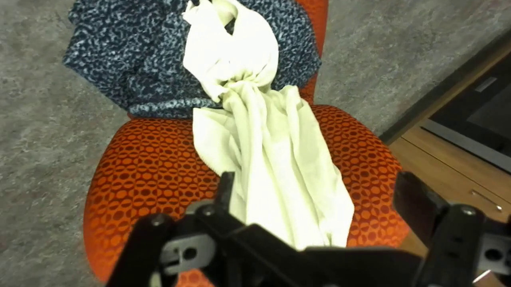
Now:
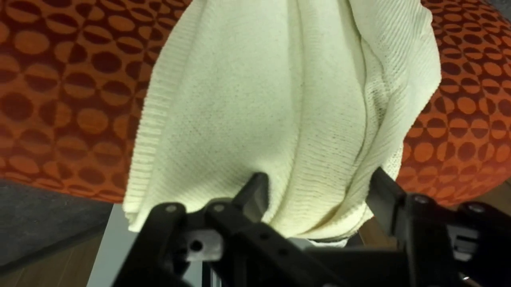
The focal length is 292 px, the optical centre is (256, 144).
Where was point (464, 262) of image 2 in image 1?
on the gripper
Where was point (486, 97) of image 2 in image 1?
[374, 207]
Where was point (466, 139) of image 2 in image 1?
[369, 230]
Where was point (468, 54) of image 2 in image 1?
[363, 184]
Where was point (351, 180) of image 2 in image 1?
hidden
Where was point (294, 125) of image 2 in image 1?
hidden
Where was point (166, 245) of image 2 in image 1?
on the gripper
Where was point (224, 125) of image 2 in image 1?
hidden
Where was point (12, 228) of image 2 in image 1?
out of view
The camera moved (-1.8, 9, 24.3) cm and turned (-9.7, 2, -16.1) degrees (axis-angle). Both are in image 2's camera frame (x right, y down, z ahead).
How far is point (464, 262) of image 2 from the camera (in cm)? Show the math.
Same point in image 1: it moves with the camera, so can't triangulate
Estimated depth ~ 11.5 cm
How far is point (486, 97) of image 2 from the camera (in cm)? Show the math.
Same point in image 1: (374, 207)
Lens distortion: small
Corrected for the turn = (374, 207) rotated by (9.7, -2, 16.1) degrees = (345, 184)
Parallax in x = 345 - 486 = -141 px
Pixels from centre = 345 - 256 = 89 px
Depth = (focal length * move right - pixels from centre * move ahead) / parallax = (292 * (-1.8) - 89 * 24.3) / (-141) = (-525.6 - 2162.7) / (-141) = -2688.3 / (-141) = 19.1 cm
